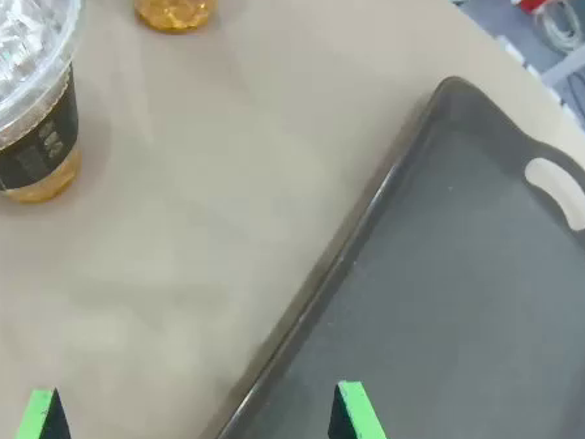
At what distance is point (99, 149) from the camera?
0.868 ft

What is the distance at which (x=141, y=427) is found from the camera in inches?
9.36

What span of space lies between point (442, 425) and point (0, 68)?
317mm

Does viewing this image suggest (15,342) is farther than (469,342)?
No

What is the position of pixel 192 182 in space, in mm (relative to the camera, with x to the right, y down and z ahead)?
(-59, -23, 278)

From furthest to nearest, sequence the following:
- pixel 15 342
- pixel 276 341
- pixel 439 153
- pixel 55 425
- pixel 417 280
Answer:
1. pixel 439 153
2. pixel 417 280
3. pixel 276 341
4. pixel 15 342
5. pixel 55 425

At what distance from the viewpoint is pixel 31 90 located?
120 millimetres

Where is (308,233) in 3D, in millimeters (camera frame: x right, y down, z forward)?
(10, 8, 293)

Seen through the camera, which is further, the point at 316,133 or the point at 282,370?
the point at 316,133

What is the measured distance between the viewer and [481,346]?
12.39 inches

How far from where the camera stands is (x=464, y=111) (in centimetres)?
34.2

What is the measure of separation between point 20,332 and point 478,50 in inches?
16.26

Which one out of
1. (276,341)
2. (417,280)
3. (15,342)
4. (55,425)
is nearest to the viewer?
(55,425)

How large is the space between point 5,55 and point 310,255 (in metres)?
0.213

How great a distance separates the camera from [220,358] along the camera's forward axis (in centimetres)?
26.0

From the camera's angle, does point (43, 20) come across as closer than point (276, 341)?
Yes

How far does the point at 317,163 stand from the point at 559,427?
0.297m

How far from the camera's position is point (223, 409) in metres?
0.255

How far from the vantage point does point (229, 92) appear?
298mm

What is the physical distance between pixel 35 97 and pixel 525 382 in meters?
0.364

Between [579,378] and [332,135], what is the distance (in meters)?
0.297

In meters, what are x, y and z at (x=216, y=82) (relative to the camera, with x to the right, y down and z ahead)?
(-0.048, -0.089, 0.297)

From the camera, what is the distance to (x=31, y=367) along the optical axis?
0.226 metres
